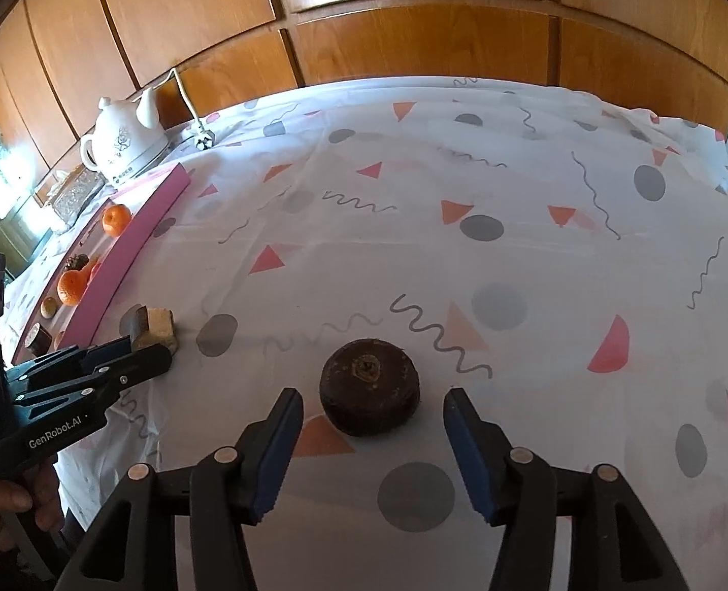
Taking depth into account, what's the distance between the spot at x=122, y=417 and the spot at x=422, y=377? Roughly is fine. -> 19 centimeters.
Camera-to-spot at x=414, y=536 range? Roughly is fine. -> 9 centimeters.
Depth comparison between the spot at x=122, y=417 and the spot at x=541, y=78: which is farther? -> The spot at x=541, y=78.
